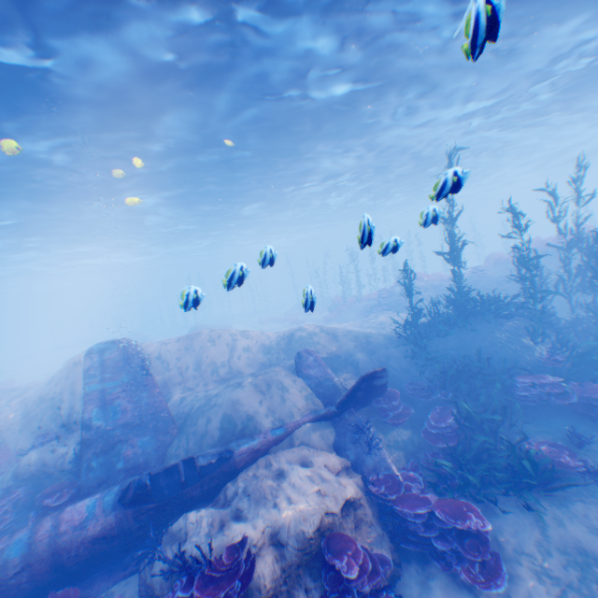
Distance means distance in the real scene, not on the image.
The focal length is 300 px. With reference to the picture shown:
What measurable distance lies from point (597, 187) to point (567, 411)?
104737mm

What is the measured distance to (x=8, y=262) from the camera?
35031mm

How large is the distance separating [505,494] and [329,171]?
897 inches

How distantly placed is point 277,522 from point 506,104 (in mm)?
23695

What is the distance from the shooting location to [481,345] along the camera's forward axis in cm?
1092

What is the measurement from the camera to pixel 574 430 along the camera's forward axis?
7.68m

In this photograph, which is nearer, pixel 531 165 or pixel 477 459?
pixel 477 459

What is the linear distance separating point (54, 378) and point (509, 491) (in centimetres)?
1725

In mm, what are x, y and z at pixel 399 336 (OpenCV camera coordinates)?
(4273, 1610, 12719)

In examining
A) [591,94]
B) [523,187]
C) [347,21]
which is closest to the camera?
[347,21]

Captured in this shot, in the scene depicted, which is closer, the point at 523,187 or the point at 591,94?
the point at 591,94

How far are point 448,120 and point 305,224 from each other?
31.5 m

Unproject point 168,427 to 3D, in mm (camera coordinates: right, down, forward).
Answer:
(-4124, 4065, 9461)

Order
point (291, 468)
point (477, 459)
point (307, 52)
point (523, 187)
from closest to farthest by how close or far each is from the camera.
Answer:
point (291, 468)
point (477, 459)
point (307, 52)
point (523, 187)

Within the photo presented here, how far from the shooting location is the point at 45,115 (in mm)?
11211

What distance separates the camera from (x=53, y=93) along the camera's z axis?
1023 centimetres

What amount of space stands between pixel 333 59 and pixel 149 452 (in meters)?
14.8

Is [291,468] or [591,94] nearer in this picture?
[291,468]

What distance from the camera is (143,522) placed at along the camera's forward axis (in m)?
6.76

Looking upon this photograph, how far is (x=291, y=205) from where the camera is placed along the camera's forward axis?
33.3 m

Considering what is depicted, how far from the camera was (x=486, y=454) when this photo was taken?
317 inches

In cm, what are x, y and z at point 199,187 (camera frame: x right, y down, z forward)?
(-734, -824, 2206)

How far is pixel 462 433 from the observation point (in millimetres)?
8383
